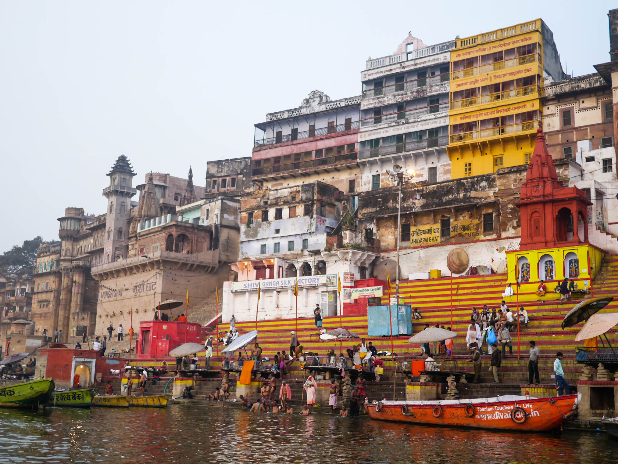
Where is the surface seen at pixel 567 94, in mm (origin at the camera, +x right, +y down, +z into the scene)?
(14625, -7797, 38550)

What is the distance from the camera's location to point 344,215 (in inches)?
1772

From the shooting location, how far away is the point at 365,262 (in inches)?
1580

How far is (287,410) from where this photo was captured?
2209 centimetres

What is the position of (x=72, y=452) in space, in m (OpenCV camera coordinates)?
(-4.43, 4.13, 12.70)

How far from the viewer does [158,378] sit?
29.8 metres

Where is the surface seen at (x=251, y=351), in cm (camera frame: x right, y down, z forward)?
(-263, 541, 3088)

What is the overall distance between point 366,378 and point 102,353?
1821 cm

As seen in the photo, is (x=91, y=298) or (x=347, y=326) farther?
(x=91, y=298)

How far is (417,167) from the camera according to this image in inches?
1746

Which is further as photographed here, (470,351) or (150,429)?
(470,351)

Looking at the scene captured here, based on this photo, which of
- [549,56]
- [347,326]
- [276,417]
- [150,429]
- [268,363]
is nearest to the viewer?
[150,429]

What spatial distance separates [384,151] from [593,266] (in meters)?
18.7

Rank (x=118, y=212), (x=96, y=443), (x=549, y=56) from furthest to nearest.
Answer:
(x=118, y=212), (x=549, y=56), (x=96, y=443)

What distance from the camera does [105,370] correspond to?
34.4m

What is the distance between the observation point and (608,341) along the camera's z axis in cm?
1637

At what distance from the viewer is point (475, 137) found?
4144 centimetres

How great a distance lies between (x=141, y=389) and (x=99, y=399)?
5.03m

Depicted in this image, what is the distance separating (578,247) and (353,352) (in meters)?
12.3

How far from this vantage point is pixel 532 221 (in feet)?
106

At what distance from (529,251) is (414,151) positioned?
46.3 ft

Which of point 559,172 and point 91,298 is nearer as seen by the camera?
point 559,172

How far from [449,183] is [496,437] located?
82.6ft
